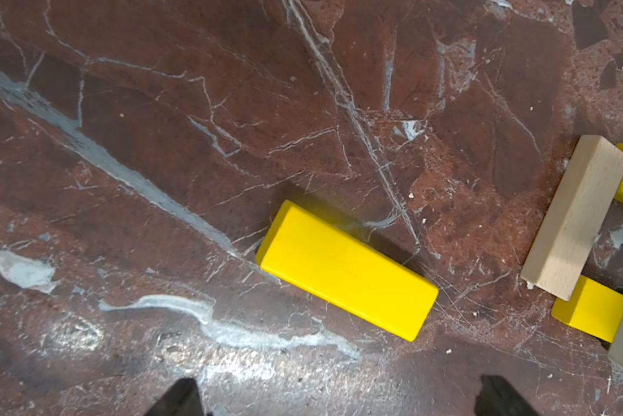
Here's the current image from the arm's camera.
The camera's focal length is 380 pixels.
Check whether the width of the wood block at (589, 184) is under 6 centimeters.
Yes.
Could a parallel gripper set to 1 centimeter close around the yellow bar at (310, 255)?
No.
Could you tell me how long the wood block at (589, 184) is in the real world (centimeters)? Reply in plain English.
Best guess, 8.9 centimeters.
